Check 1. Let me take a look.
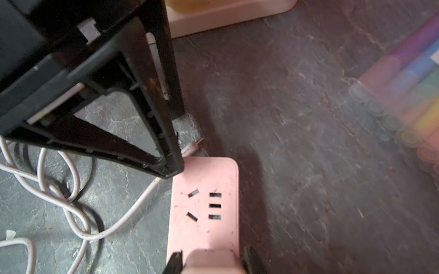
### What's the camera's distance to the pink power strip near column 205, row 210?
13.2 centimeters.

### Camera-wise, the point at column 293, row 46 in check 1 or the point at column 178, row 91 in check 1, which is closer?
The point at column 178, row 91 in check 1.

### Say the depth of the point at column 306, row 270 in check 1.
14.7 centimeters.

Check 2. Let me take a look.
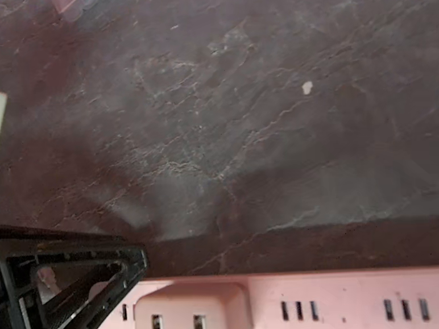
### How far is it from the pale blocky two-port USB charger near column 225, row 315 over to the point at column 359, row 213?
9.8 centimeters.

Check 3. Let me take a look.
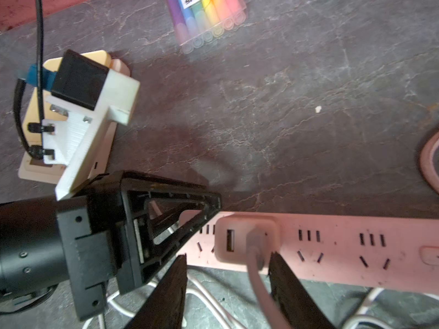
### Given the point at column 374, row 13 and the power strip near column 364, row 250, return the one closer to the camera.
The power strip near column 364, row 250.

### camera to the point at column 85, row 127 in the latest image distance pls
13.0 centimeters.

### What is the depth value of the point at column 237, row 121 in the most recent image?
21.2 centimeters.

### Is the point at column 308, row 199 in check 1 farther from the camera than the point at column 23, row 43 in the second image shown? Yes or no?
No.

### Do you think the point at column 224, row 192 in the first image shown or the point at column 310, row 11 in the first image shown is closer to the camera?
The point at column 224, row 192 in the first image shown.

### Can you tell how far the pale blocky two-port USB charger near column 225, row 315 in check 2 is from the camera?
15.4 centimeters.

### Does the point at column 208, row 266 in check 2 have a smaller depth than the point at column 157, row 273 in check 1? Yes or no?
No.

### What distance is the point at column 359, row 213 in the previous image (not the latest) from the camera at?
21.7 centimeters.

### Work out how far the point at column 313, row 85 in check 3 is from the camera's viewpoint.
19.5 centimeters.

